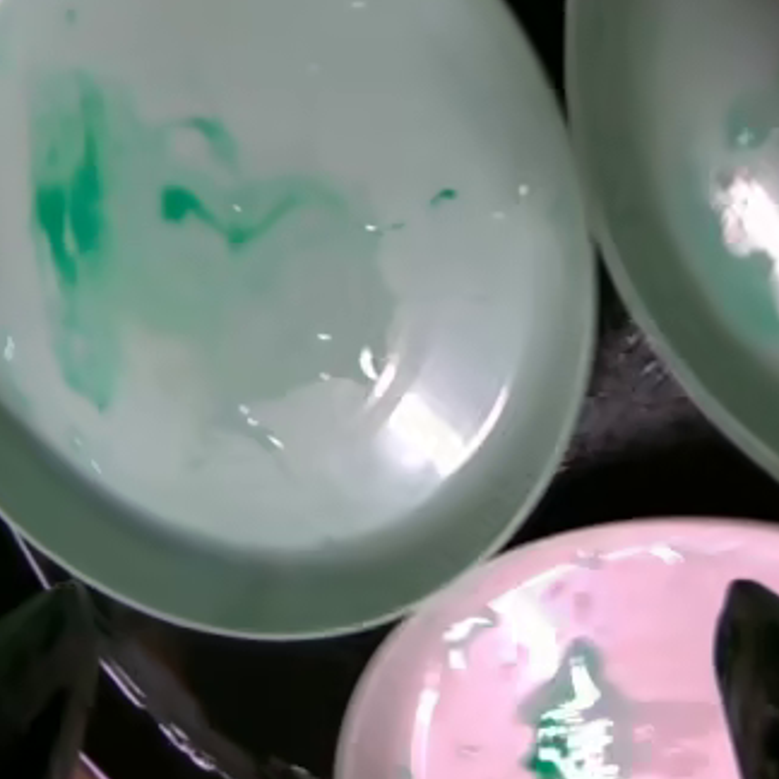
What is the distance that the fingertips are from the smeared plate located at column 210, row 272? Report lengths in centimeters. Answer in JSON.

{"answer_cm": 11.8}

